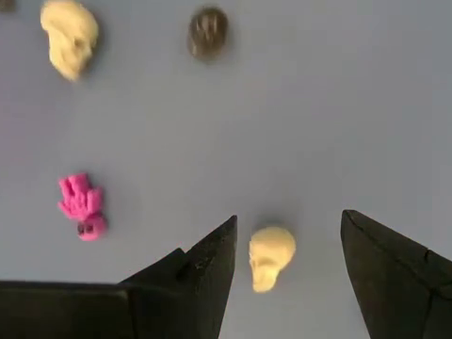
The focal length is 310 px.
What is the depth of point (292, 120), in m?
0.15
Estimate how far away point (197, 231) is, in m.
0.17
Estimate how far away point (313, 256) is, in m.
0.17
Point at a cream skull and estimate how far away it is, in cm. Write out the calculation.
Pixel: (68, 22)
Edge pixels: (49, 43), (98, 31)
Apparent size = √((98 - 49)² + (43 - 31)²) = 50 px
True size ≈ 2.2 cm
Distance = focal length × true size / apparent size = 310 × 2.2 / 50 = 13.6 cm
